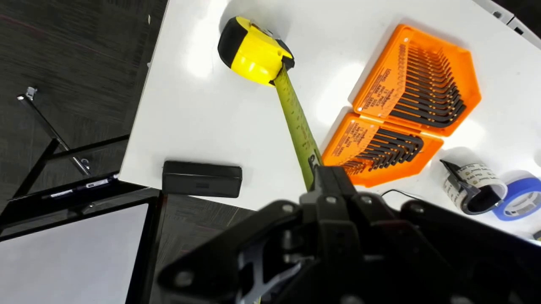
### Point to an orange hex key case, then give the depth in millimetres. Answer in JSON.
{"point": [378, 99], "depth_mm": 455}

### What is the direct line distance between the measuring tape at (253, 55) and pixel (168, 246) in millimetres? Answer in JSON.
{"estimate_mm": 2134}

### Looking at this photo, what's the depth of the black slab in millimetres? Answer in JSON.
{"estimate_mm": 487}

